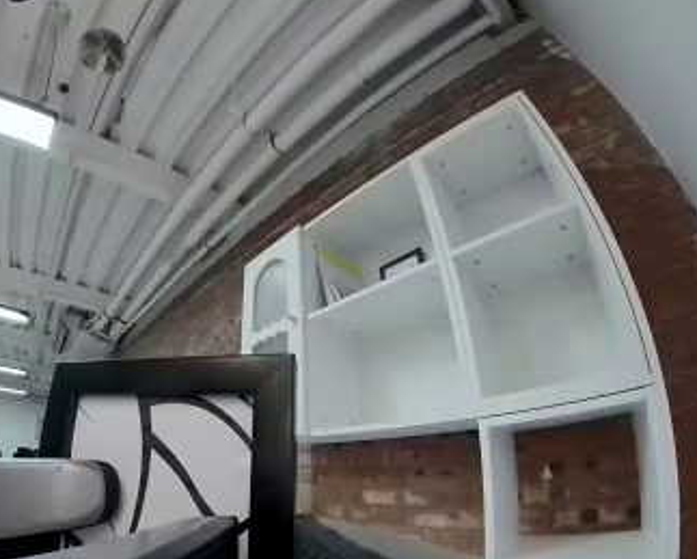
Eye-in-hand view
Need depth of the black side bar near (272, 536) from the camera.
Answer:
8.9 centimeters
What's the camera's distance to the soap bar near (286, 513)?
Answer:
soap bar not visible
